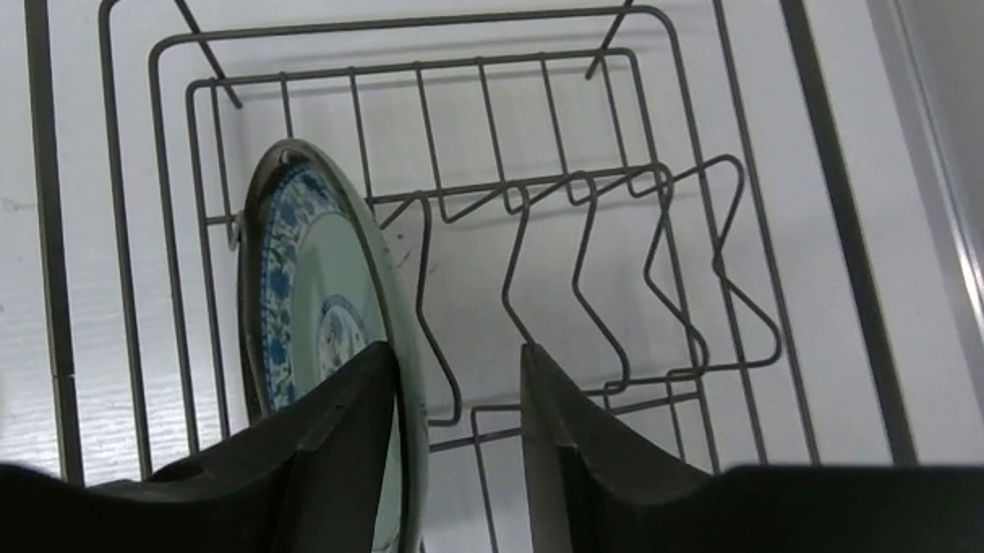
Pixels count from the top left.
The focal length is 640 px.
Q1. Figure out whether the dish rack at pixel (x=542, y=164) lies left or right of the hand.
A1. right

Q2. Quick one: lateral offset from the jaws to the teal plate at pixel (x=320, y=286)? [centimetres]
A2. left by 4.3

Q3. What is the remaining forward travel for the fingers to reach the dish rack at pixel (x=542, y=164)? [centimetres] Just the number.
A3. 16.7

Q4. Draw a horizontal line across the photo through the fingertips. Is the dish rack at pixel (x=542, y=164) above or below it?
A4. above

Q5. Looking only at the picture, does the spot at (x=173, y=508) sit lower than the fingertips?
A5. yes

